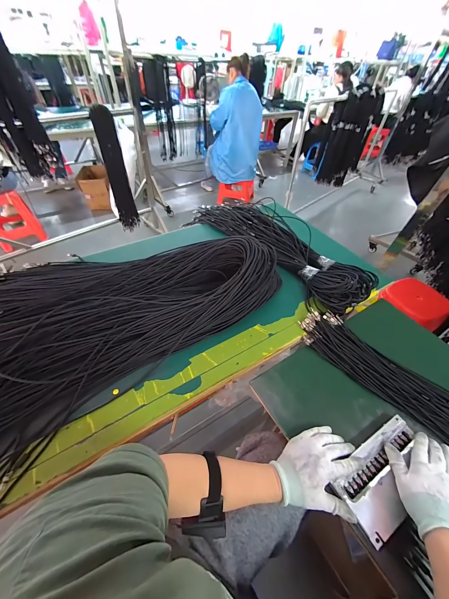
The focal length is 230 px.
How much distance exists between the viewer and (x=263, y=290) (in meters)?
0.599

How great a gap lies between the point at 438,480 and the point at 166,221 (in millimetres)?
2367

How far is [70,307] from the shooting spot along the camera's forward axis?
536 millimetres

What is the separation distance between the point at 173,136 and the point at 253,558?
2.541 metres

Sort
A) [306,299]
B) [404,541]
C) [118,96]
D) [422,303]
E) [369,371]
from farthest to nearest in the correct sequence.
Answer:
1. [118,96]
2. [422,303]
3. [306,299]
4. [369,371]
5. [404,541]

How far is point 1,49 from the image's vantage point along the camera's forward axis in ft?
3.315

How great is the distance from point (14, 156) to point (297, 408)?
176.1cm

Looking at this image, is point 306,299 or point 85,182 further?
point 85,182

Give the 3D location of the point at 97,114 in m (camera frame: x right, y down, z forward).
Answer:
(-0.719, -1.049, 1.311)

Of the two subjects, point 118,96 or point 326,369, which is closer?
point 326,369

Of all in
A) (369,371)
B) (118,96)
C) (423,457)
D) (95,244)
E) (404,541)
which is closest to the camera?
(404,541)

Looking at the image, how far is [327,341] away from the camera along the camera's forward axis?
566 millimetres

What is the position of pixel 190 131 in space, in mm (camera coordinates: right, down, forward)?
(-337, -1681, 2303)

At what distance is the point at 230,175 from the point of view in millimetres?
2253

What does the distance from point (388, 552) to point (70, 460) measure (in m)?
0.517

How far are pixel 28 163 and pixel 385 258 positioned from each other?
1.824 metres

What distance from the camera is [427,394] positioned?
19.33 inches

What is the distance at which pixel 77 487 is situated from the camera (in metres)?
0.255

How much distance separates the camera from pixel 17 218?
199.5cm

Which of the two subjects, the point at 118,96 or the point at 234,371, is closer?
the point at 234,371

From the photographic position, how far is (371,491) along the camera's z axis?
38.5 centimetres

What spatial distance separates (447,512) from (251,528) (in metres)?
0.295

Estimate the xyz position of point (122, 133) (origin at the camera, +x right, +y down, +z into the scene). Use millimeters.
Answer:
(-867, -1413, 1960)
